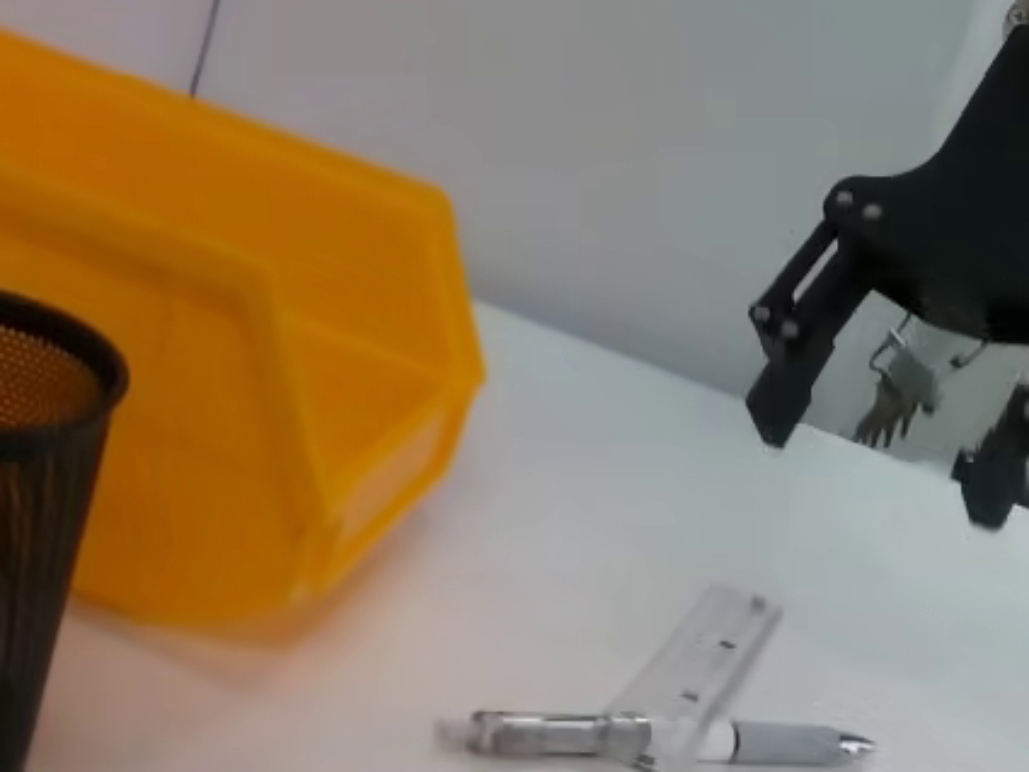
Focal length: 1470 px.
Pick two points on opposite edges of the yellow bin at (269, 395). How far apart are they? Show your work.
True span ≈ 16.7 cm
Opposite edges: (78, 590), (251, 123)
Span in pixels = √((251 - 78)² + (590 - 123)²) = 498 px
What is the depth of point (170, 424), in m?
0.404
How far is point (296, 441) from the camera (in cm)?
39.5
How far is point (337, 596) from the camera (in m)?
0.472
